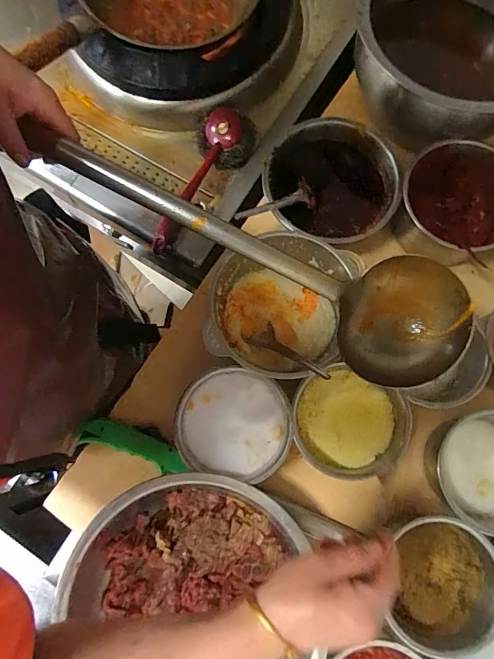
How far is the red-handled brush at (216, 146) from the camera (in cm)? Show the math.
Opposite edges: (221, 106), (158, 253)
Actual span parallel to the image plane ≈ 26.3 cm
Span in pixels = sqrt((221 - 158)^2 + (253 - 106)^2) = 160 px
Focal length ≈ 420 px
Distance from the camera = focal length * actual span / span in pixels = 420 * 26.3 / 160 = 69.0 cm
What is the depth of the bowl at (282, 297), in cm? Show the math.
Opposite edges: (300, 234), (262, 374)
Actual span parallel to the image plane ≈ 18.3 cm
Span in pixels = sqrt((300 - 262)^2 + (374 - 234)^2) = 145 px
Distance from the camera = focal length * actual span / span in pixels = 420 * 18.3 / 145 = 53.0 cm
